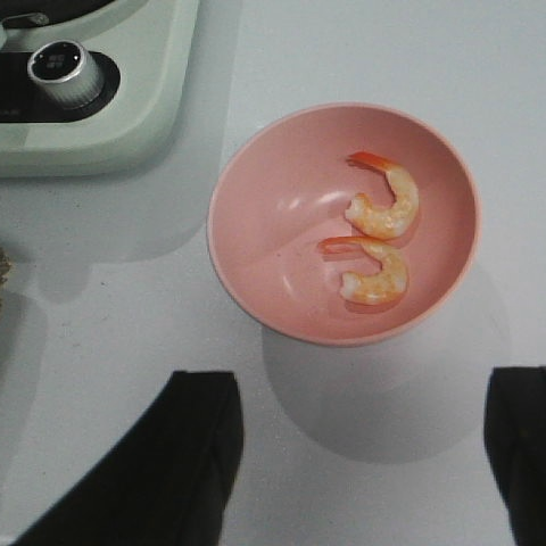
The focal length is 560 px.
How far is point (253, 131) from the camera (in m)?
0.375
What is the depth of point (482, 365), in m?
0.300
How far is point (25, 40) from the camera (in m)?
0.337
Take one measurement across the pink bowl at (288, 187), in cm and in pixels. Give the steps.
Real span ≈ 13.1 cm
Edges: (208, 224), (478, 224)
Span in pixels = 478 - 208 = 270 px
